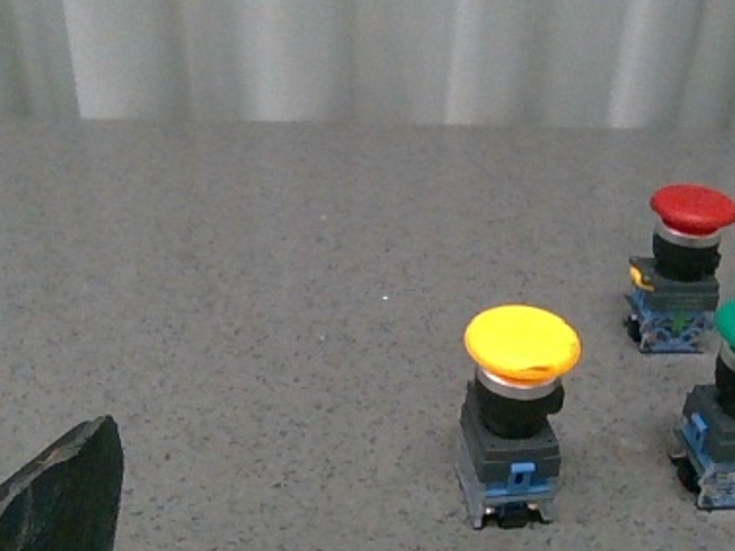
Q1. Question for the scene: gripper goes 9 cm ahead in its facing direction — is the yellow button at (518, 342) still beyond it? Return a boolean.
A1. True

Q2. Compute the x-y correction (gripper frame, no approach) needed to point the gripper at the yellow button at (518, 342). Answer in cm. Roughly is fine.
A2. Right by 4 cm and down by 8 cm.

